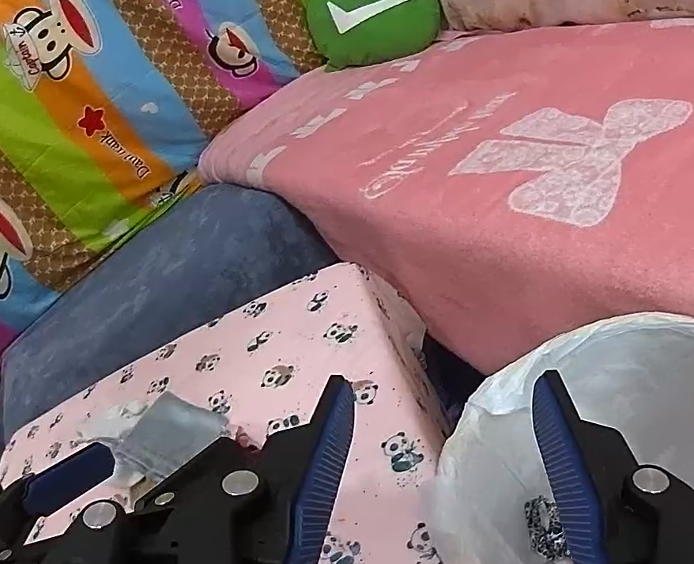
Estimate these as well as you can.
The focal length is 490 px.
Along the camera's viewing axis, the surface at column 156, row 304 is 805 millimetres out.
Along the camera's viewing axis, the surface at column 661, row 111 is 466 millimetres out.
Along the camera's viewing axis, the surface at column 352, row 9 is 1138 millimetres out.
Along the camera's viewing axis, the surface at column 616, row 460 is 81 millimetres out.
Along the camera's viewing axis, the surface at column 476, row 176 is 513 millimetres out.
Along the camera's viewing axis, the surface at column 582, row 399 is 358 millimetres out.
